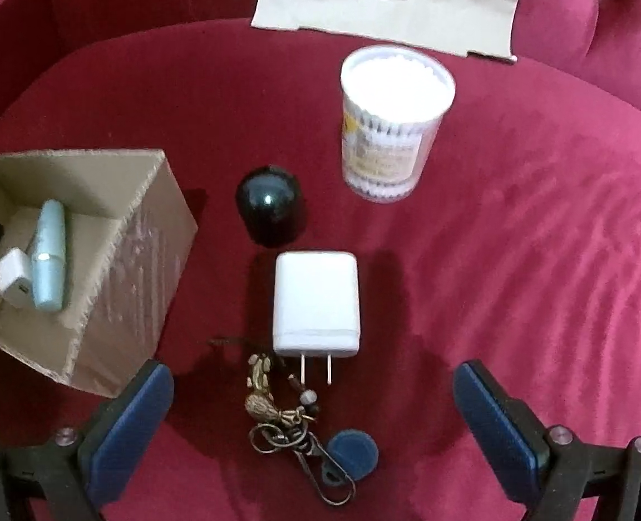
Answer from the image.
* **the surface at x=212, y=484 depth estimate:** 144 mm
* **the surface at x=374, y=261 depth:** 200 mm
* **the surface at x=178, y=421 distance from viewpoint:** 158 mm
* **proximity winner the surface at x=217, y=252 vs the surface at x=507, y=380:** the surface at x=507, y=380
